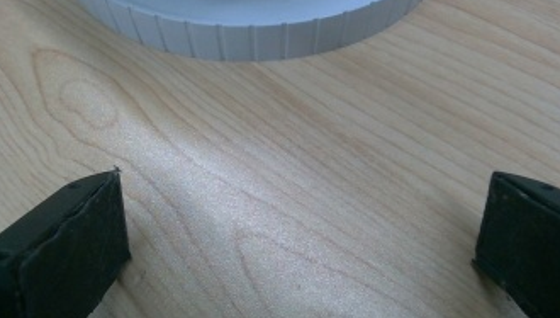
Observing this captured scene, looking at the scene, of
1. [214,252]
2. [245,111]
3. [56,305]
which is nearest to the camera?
[56,305]

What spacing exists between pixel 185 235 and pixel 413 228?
61mm

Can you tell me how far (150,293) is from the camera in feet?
0.297

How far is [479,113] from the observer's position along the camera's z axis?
11.7 cm

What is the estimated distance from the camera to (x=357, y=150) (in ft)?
0.362

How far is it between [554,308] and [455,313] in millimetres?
24

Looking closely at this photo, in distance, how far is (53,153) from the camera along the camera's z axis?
107 millimetres

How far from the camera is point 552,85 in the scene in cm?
12.3

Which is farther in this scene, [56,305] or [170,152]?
[170,152]

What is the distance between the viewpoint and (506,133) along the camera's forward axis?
114 mm

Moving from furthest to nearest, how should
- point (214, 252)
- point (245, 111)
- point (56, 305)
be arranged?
point (245, 111) > point (214, 252) > point (56, 305)

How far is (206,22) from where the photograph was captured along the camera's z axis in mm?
113

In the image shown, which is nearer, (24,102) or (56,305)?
(56,305)

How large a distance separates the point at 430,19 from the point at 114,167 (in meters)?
0.119

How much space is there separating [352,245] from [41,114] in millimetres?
103

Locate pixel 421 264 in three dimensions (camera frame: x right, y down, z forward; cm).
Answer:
(3.6, 2.7, 9.6)

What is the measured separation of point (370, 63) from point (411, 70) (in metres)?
0.014

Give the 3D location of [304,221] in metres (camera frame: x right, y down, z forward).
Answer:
(0.007, 0.017, 0.100)

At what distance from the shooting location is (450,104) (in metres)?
0.118

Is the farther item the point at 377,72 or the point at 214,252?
the point at 377,72

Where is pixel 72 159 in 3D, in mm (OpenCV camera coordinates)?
(-62, 0, 107)

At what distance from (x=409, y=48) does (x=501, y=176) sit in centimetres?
6.4

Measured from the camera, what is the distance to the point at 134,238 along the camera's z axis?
9.7 centimetres
